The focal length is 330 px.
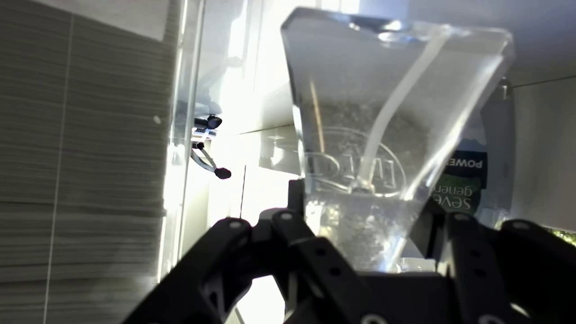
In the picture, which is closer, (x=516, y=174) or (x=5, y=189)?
(x=5, y=189)

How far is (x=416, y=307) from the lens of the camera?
83 mm

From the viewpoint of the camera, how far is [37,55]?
0.136 meters

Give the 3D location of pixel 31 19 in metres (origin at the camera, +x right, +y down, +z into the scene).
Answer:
(-0.105, -0.059, 0.135)

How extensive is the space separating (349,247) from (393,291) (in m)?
0.061

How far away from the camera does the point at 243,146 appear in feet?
3.781

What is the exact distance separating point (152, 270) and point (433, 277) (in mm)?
126

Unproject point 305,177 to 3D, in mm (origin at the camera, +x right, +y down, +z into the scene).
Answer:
(7, 6, 149)

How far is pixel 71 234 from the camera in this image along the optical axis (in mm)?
144

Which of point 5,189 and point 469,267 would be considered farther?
point 5,189

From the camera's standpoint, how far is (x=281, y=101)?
44.2cm

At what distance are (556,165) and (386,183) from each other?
156 millimetres

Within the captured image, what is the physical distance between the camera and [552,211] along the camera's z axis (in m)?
0.221

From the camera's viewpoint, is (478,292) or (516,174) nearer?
(478,292)

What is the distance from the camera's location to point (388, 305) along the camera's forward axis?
0.270 ft

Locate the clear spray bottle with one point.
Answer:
(382, 112)

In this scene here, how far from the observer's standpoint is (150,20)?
0.311 feet

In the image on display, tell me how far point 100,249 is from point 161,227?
27 millimetres
